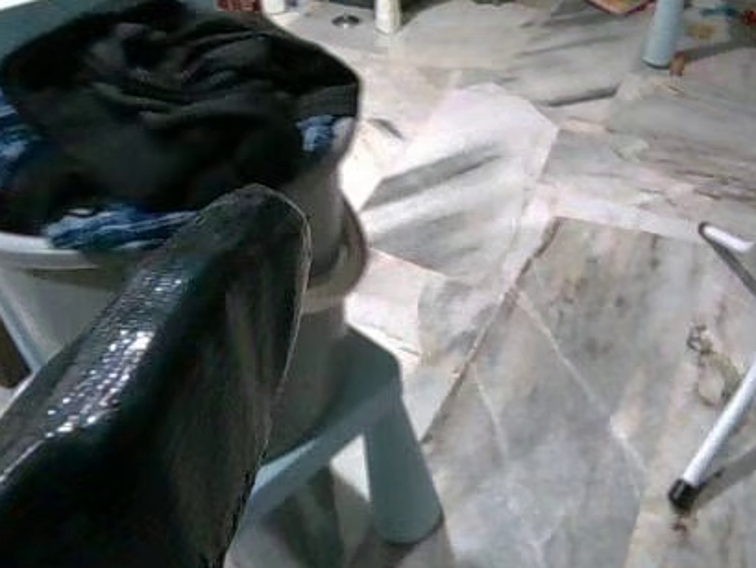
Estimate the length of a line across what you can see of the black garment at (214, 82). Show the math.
True size: about 23.6 cm
Endpoints: (19, 112), (342, 64)
Apparent size = sqrt((342 - 19)^2 + (112 - 64)^2) = 327 px
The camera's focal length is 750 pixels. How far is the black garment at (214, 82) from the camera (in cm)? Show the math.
Depth = focal length * true size / apparent size = 750 * 23.6 / 327 = 54.1 cm
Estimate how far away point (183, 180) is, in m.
0.46
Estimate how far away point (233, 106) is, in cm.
47.0
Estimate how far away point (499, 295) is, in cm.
130.3
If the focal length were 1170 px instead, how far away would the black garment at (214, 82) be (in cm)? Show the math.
Depth = focal length * true size / apparent size = 1170 * 23.6 / 327 = 84.4 cm
